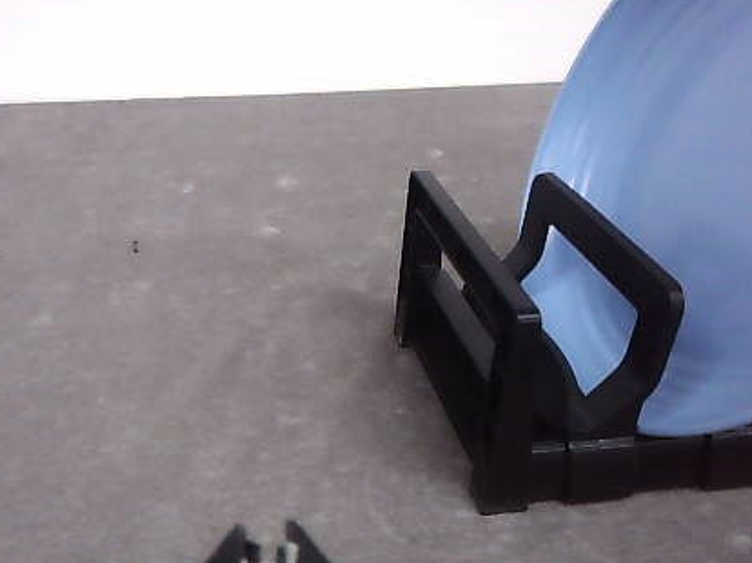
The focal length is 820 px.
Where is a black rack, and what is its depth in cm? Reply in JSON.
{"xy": [542, 442], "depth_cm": 28.5}
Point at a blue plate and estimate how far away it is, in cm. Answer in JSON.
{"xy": [687, 115], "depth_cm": 33.3}
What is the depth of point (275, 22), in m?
0.681
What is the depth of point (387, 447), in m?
0.318
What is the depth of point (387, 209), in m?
0.505
